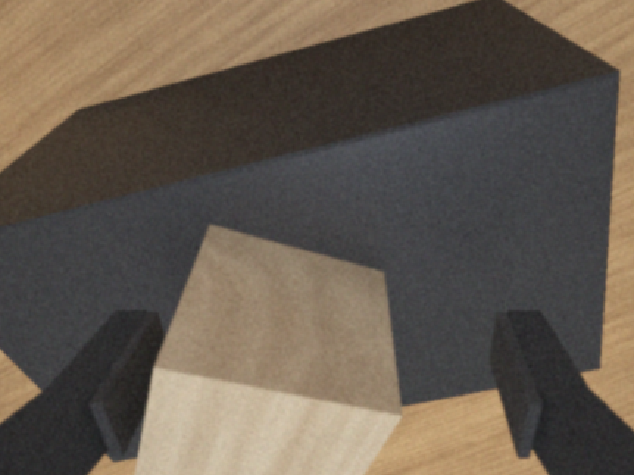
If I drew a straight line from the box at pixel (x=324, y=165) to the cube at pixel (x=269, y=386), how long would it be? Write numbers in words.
Forty-eight millimetres
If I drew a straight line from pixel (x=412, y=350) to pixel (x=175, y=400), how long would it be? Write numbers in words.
Seventy-three millimetres
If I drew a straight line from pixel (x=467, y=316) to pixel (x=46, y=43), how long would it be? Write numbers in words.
One hundred seventy-six millimetres
